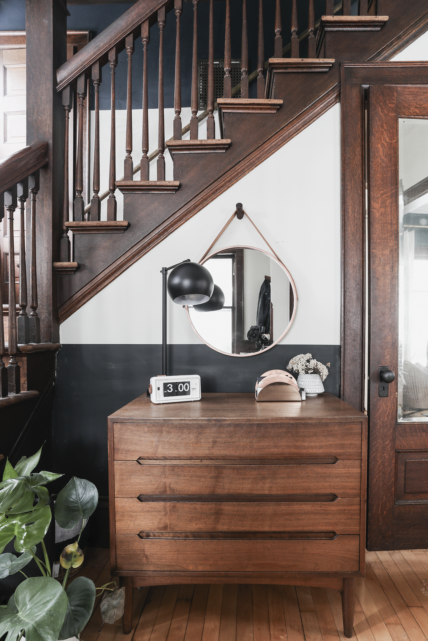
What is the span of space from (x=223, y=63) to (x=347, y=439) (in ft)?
9.88

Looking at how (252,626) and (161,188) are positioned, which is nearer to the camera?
(252,626)

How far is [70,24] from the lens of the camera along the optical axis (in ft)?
9.34

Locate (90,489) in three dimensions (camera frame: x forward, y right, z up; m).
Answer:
(1.33, -0.46, -0.63)

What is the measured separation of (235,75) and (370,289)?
6.99 ft

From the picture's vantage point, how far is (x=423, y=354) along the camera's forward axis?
1936 mm

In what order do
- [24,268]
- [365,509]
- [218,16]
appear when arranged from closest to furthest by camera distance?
1. [365,509]
2. [24,268]
3. [218,16]

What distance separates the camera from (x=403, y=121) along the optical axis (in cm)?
192

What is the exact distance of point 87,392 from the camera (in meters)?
1.98

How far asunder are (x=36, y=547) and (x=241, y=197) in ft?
6.05

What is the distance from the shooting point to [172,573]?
142 cm

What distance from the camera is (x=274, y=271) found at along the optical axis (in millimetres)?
1943

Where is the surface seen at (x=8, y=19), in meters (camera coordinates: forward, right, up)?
(2.81, -1.61, 2.36)

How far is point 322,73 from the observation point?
1931 millimetres

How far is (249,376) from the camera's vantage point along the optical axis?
1.96 metres

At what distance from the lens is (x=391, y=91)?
1.89 meters

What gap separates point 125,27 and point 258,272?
1.48 m

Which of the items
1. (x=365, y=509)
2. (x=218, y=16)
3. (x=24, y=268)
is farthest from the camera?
(x=218, y=16)

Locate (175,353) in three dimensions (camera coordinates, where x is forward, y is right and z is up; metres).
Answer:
(1.97, -0.21, -0.18)

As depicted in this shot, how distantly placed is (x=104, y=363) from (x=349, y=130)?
183 cm

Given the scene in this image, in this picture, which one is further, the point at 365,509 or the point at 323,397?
the point at 323,397

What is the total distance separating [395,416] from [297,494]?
0.80 m

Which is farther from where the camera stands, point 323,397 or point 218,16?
point 218,16
